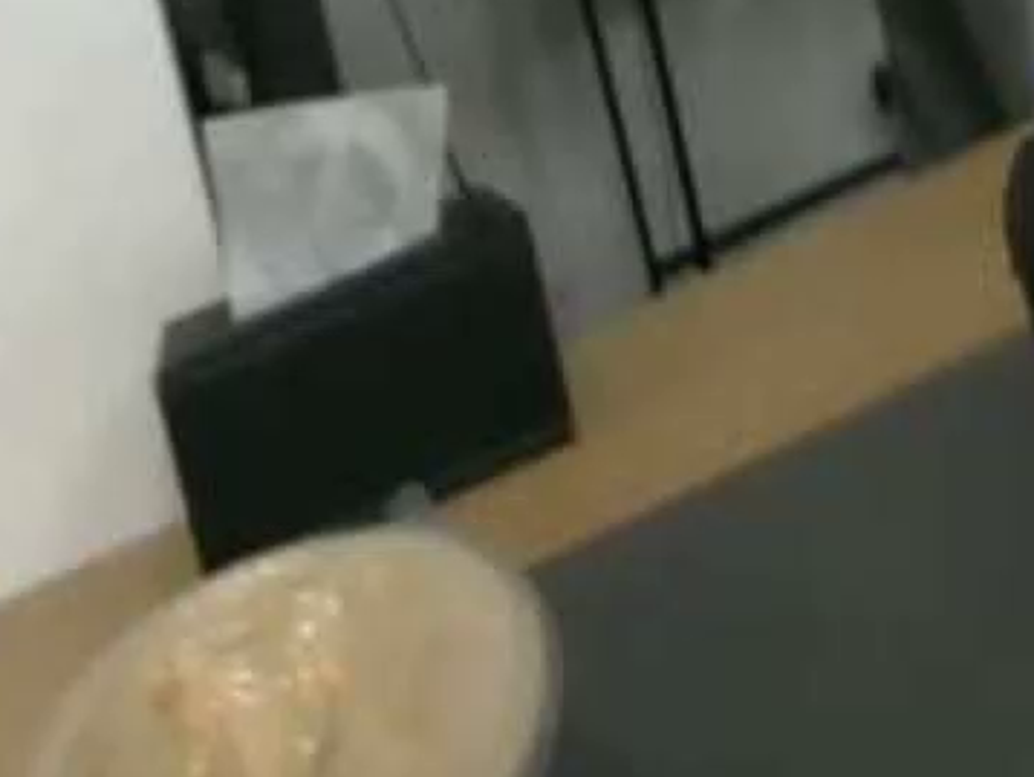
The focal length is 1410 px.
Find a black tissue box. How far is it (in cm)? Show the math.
Position in the image: (417, 374)
Edges: (172, 435), (549, 314)
Apparent size = √((549 − 172)² + (435 − 314)²) = 396 px
True size ≈ 19.1 cm
Depth = focal length × true size / apparent size = 1410 × 19.1 / 396 = 68.0 cm
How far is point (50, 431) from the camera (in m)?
0.91
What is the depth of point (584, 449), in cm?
70.2
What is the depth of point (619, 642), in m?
0.53
